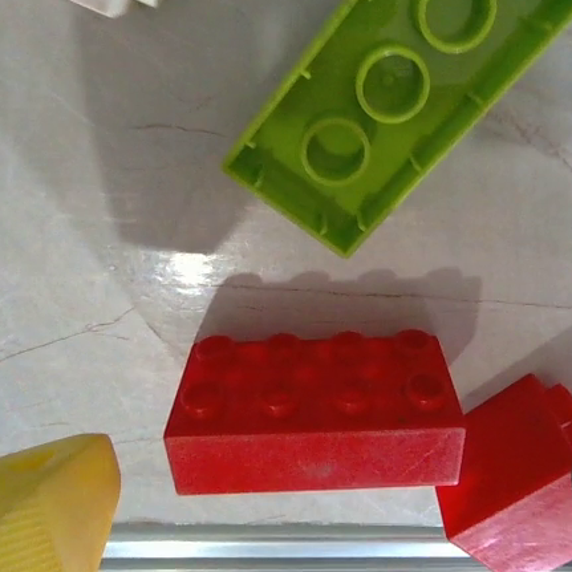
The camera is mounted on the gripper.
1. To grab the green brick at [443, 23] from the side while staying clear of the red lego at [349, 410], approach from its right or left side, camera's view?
right
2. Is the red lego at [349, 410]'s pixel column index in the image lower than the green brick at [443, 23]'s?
yes
